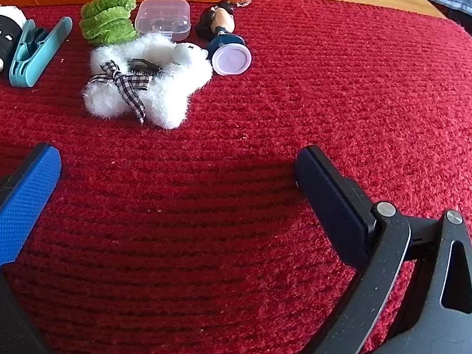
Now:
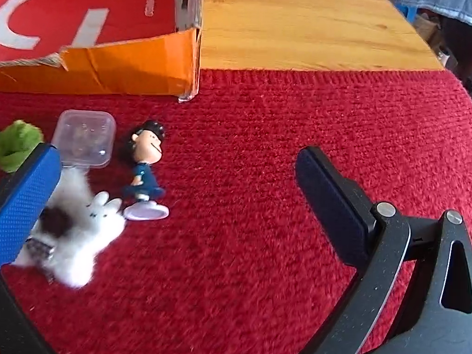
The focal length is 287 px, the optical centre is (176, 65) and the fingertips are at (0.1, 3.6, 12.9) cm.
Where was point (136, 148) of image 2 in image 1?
[215, 17]
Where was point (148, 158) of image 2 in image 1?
[226, 25]
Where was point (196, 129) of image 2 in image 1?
[255, 21]
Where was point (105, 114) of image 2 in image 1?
[181, 2]
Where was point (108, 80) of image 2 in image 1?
out of view
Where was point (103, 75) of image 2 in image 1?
out of view
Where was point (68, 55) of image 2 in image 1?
out of view
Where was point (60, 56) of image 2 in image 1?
out of view
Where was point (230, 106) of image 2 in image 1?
[278, 11]
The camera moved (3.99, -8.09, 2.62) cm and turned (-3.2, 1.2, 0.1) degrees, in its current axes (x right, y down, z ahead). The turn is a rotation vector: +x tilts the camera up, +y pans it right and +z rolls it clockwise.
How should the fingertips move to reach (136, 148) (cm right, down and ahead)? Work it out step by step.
In image 1: (215, 17)
Lens distortion: small
Without the rotation = (215, 17) rotated by (3.2, -1.2, -0.1) degrees = (209, 0)
Parallax in y = 0 - 148 = -148 px
Pixels from centre = 0 - 65 = -65 px
Depth = (focal length * move down - pixels from centre * move ahead) / parallax = (287 * (-8.09) - (-65) * 2.62) / (-148) = (-2321.83 - (-170.3)) / (-148) = -2151.53 / (-148) = 14.5 cm
Right of the camera ~ -2.1 cm
Down from the camera ~ 4.4 cm
Offset = (right, down, depth) - fingertips = (-2.1, 4.4, 14.5) - (0.1, 3.6, 12.9) = (-2.2, 0.8, 1.6) cm
Between the fingers? maybe
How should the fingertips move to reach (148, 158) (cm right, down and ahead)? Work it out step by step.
In image 1: (226, 25)
Lens distortion: small
Without the rotation = (226, 25) rotated by (3.2, -1.2, -0.1) degrees = (220, 9)
Parallax in y = 9 - 158 = -149 px
Pixels from centre = 9 - 65 = -56 px
Depth = (focal length * move down - pixels from centre * move ahead) / parallax = (287 * (-8.09) - (-56) * 2.62) / (-149) = (-2321.83 - (-146.72)) / (-149) = -2175.11 / (-149) = 14.6 cm
Right of the camera ~ -1.5 cm
Down from the camera ~ 4.9 cm
Offset = (right, down, depth) - fingertips = (-1.5, 4.9, 14.6) - (0.1, 3.6, 12.9) = (-1.6, 1.3, 1.7) cm
Between the fingers? maybe
